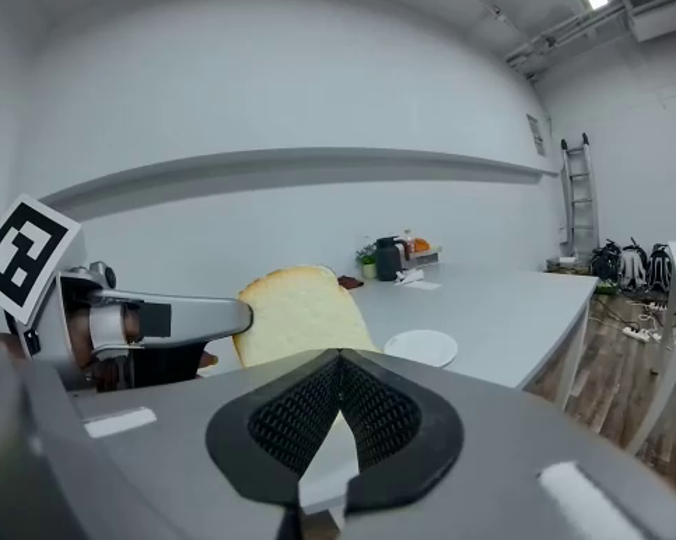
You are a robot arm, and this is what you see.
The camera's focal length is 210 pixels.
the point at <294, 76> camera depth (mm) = 841
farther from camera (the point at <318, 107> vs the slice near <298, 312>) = point at <318, 107>
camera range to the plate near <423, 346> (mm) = 435
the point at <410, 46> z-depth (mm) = 1030
